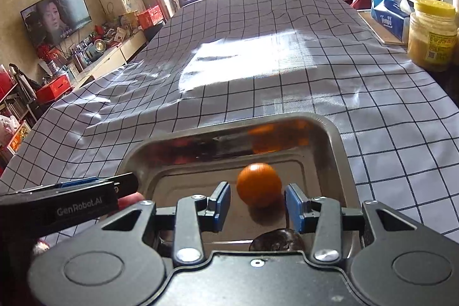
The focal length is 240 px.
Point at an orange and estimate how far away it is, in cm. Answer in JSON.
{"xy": [259, 184], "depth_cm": 17.5}
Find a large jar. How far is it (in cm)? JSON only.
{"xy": [432, 27], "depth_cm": 25.8}
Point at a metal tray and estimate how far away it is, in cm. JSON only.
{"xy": [174, 165], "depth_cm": 27.4}
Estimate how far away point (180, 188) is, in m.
0.254
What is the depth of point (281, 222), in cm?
20.1
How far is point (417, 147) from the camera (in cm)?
21.8
